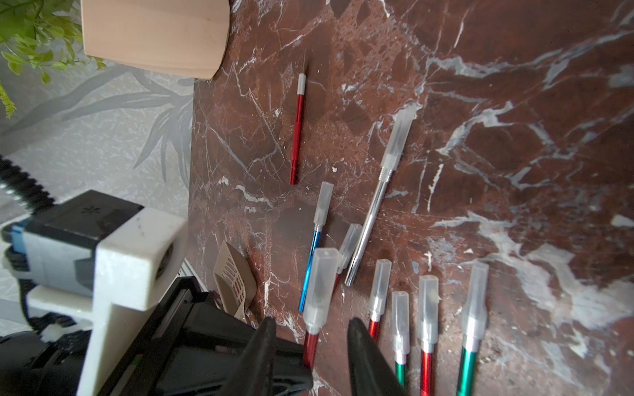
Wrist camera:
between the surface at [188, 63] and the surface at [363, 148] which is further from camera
the surface at [188, 63]

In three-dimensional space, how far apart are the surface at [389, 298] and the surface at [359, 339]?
116 millimeters

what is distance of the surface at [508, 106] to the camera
127 millimeters

